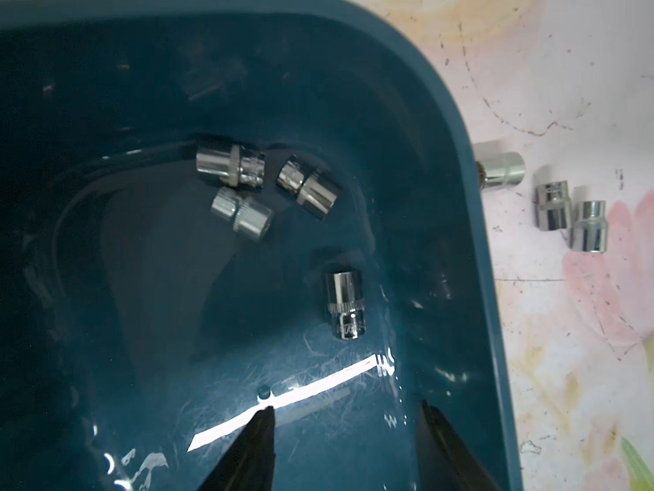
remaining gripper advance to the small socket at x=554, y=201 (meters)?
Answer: around 0.10 m
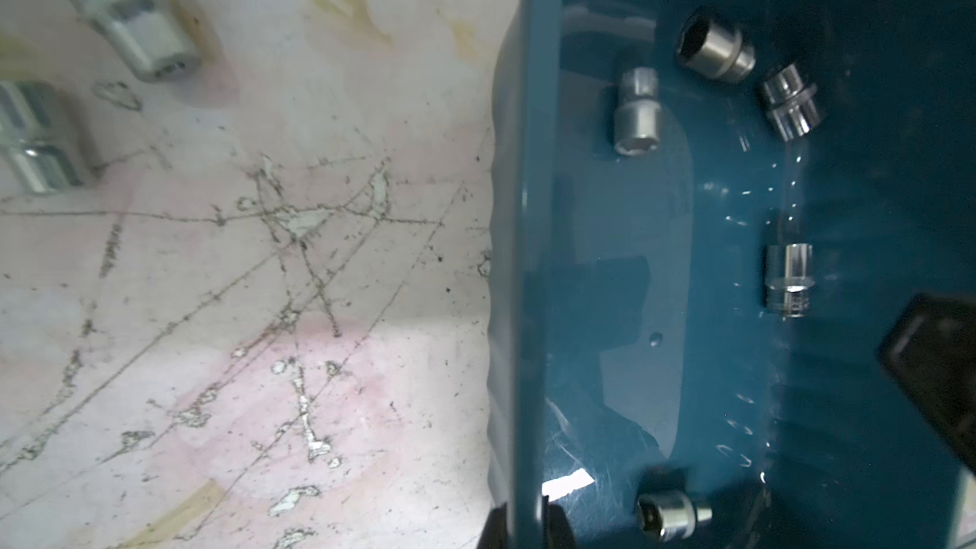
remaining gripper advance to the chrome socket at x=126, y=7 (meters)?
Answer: around 0.05 m
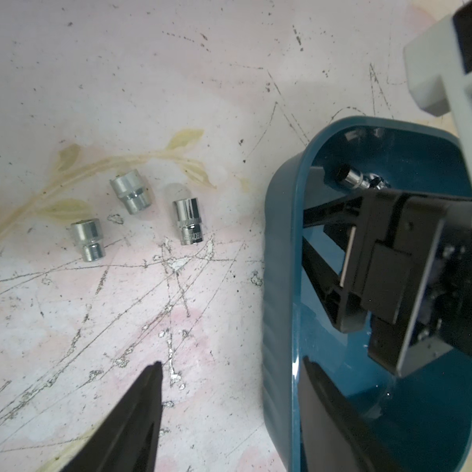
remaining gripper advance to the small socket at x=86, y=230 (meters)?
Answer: around 0.08 m
